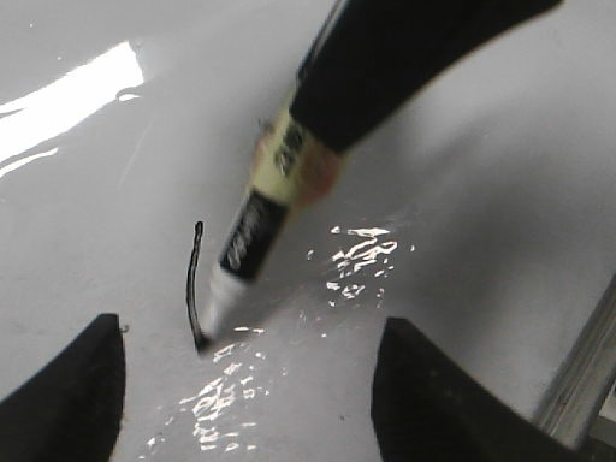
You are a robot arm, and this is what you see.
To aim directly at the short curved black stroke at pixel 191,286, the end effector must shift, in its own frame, down.
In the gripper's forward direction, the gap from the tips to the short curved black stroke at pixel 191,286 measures 3.0in.
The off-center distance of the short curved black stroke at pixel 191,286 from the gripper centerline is 0.7in left.
